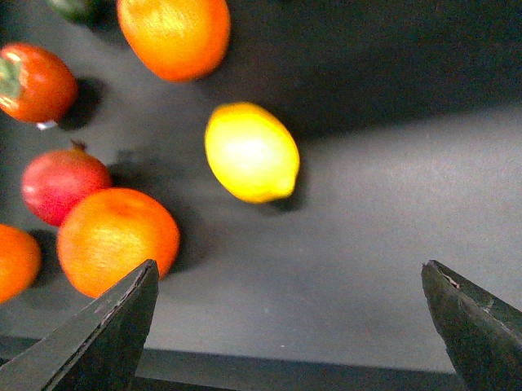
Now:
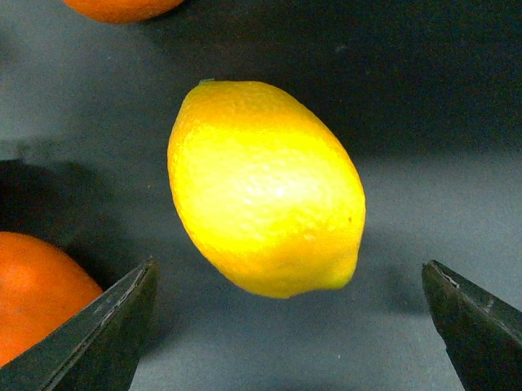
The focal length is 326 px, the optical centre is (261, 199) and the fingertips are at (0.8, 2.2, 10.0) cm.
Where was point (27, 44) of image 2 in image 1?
[130, 98]
